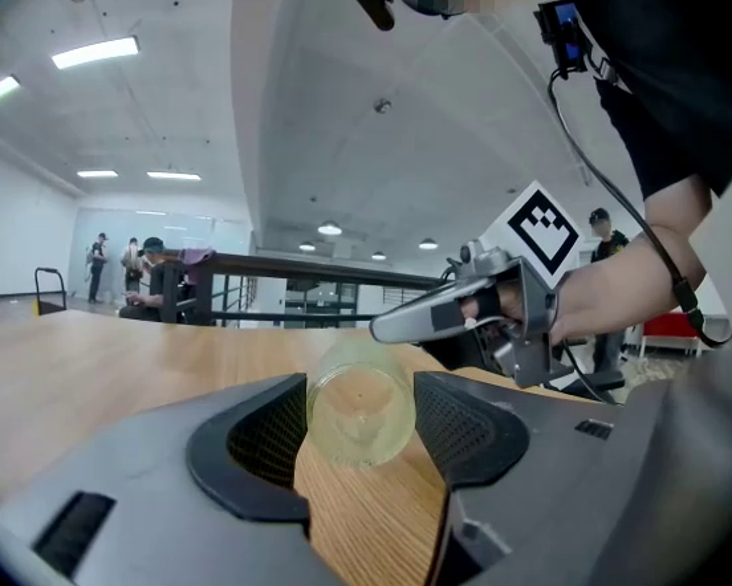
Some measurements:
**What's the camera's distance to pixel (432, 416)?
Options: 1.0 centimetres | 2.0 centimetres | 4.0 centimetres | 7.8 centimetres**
7.8 centimetres

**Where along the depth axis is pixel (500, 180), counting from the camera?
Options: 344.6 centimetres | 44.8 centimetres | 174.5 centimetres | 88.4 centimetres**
344.6 centimetres

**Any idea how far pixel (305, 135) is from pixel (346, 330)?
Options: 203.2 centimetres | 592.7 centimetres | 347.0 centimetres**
347.0 centimetres

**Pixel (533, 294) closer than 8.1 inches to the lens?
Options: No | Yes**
Yes

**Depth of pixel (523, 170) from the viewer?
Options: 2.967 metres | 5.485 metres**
2.967 metres

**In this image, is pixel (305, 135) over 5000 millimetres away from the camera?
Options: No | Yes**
No

